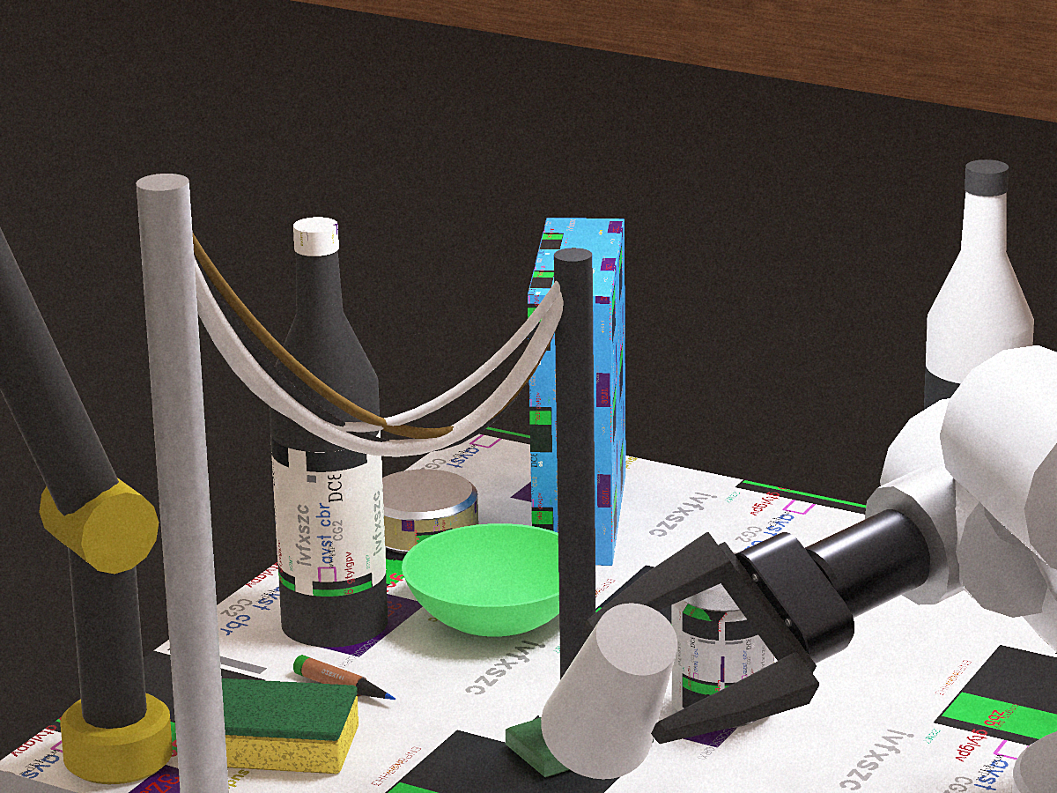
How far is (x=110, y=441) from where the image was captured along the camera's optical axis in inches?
176.78

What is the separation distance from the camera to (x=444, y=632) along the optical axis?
214.0 cm

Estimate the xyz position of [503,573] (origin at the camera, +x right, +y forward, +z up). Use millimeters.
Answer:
(-18, 2196, -128)

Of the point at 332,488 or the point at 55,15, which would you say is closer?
the point at 332,488

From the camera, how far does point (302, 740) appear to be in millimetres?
1953

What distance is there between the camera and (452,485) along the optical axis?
2283 mm

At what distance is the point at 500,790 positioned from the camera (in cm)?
193.7

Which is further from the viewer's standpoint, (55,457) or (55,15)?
(55,15)

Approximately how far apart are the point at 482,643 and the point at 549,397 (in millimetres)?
189

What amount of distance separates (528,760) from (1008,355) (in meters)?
0.424

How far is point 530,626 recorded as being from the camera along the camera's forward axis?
211.2cm

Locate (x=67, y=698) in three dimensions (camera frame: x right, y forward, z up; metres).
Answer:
(-0.574, 3.765, -0.376)

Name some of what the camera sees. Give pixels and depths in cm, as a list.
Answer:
- cup (611, 693): 169.1 cm
- sponge (288, 724): 195.8 cm

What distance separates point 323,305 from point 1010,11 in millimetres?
3939

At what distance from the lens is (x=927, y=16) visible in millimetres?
5876

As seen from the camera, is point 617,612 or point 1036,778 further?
point 1036,778

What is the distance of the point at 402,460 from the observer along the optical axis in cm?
441.0

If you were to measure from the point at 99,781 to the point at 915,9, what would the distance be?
419.0cm
